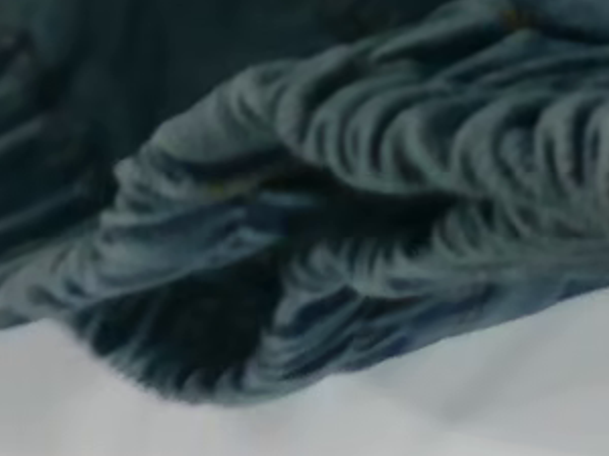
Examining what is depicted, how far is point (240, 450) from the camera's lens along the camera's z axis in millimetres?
258

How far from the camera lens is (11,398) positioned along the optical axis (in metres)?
0.239

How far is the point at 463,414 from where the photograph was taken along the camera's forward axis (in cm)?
27.0

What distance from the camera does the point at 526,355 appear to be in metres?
0.270

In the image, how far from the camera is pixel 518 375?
271 mm

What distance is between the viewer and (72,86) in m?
0.186

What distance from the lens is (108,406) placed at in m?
0.246

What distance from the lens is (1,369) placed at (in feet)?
0.778

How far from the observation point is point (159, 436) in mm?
251
